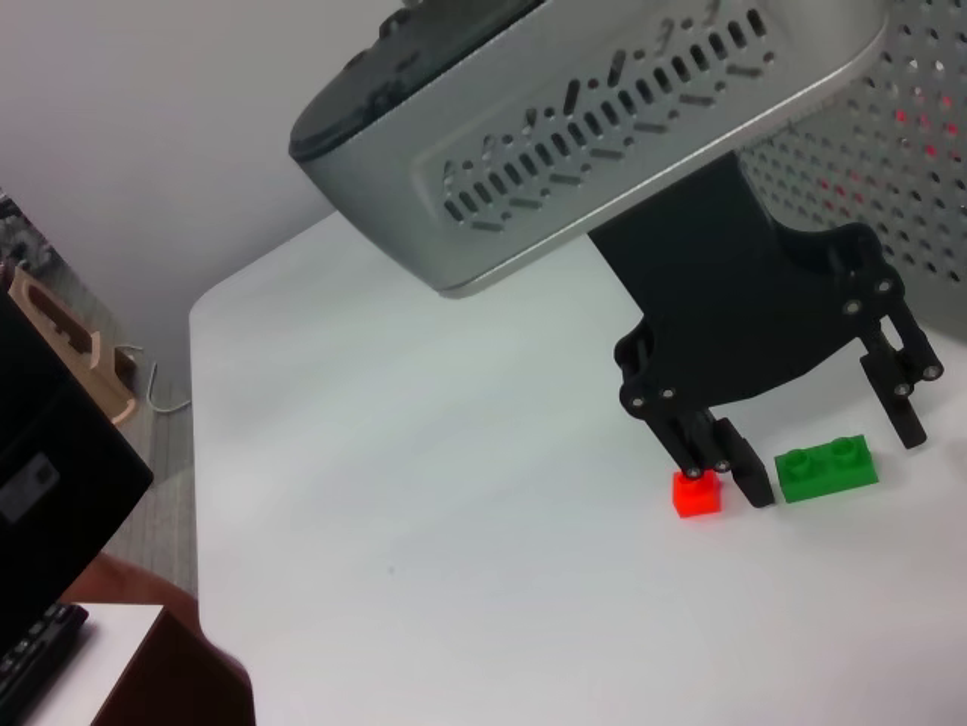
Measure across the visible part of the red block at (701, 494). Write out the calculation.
True size ~ 1.7 cm
Edge pixels: (671, 494), (719, 494)
Apparent size = 719 - 671 = 48 px
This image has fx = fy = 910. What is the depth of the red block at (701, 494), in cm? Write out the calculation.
Depth = focal length * true size / apparent size = 910 * 1.7 / 48 = 32.2 cm
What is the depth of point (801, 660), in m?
0.28
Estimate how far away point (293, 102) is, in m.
0.73
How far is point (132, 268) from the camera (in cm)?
76.1
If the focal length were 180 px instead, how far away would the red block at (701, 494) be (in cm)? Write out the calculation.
Depth = focal length * true size / apparent size = 180 * 1.7 / 48 = 6.4 cm
